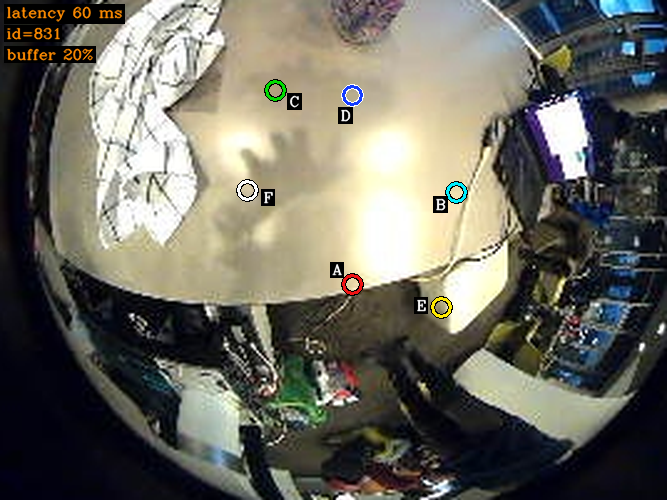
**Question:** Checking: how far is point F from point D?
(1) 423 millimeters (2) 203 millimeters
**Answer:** 2

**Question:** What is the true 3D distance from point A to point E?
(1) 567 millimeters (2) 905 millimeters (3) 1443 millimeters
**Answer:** 2

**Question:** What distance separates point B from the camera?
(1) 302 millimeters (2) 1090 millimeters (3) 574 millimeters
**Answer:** 1

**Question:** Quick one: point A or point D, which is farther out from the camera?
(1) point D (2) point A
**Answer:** 2

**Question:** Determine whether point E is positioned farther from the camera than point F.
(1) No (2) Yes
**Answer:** 2

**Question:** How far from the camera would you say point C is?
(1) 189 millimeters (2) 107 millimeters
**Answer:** 1

